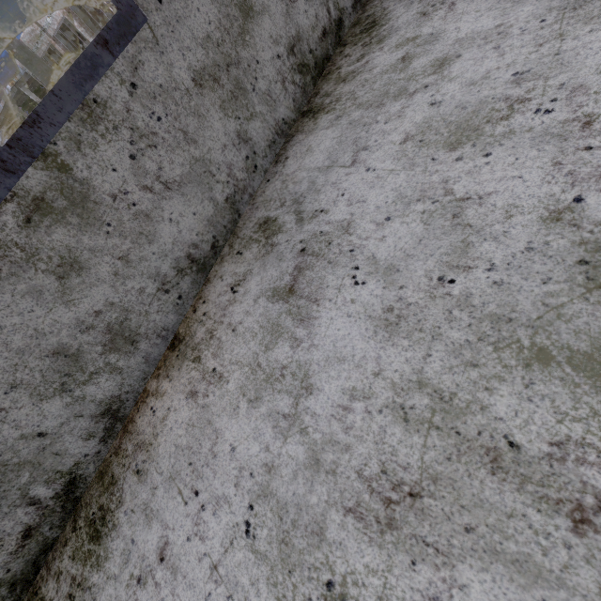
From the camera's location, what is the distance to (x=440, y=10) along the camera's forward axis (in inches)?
61.7

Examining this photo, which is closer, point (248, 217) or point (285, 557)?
point (285, 557)

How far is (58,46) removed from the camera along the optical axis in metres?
21.7

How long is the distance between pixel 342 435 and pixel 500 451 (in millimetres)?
381

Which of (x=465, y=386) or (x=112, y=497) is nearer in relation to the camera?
(x=465, y=386)

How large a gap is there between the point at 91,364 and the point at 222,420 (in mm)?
649

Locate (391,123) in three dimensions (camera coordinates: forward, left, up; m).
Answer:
(1.37, -0.41, 0.81)

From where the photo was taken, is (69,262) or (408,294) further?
(69,262)

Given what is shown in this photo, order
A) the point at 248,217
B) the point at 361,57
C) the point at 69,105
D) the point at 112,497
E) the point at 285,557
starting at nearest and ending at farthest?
the point at 285,557, the point at 69,105, the point at 112,497, the point at 248,217, the point at 361,57

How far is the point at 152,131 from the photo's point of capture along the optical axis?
4.26 ft

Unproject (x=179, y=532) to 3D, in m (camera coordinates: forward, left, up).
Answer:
(1.00, 0.40, -0.78)

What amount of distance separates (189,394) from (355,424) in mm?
764

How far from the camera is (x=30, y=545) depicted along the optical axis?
124cm

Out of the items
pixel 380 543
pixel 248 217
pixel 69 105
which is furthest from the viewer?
pixel 248 217

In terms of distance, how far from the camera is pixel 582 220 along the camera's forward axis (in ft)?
2.55

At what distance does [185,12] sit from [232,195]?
2.53 ft

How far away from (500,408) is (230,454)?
831 mm

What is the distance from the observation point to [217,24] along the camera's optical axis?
55.9 inches

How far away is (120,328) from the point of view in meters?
1.35

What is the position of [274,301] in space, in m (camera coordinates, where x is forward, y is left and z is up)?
(1.26, 0.11, -0.01)

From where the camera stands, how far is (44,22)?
20359 millimetres

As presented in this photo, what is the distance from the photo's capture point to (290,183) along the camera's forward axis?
62.9 inches

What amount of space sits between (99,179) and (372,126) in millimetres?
1221
